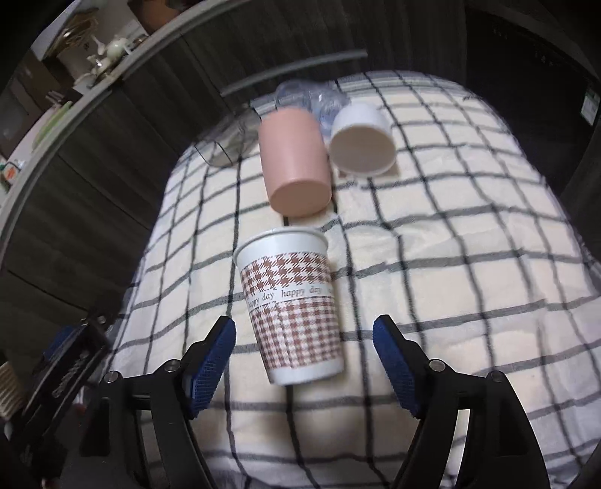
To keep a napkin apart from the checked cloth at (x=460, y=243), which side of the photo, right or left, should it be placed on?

left

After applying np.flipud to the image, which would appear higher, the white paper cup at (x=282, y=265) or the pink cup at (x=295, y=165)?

the white paper cup

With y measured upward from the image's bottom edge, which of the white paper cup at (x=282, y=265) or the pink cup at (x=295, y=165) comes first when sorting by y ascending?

the white paper cup

